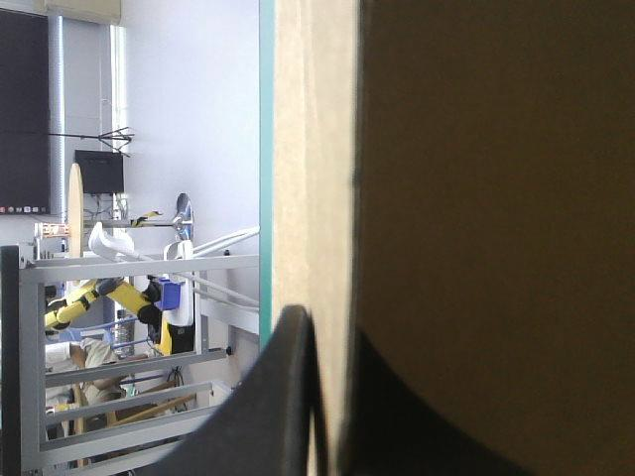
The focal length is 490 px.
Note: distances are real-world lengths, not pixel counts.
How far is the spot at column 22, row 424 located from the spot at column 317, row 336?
Close to 52.8in.

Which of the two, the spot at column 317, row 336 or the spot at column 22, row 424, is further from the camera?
The spot at column 22, row 424 is farther.

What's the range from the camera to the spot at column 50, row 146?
168.1in or so.

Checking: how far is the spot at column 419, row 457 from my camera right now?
About 2.4in from the camera.

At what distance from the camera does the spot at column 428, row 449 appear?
Maybe 2.5in.

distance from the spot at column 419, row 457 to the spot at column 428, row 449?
roughly 0.1in

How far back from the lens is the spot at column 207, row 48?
I'd estimate 101.5in.

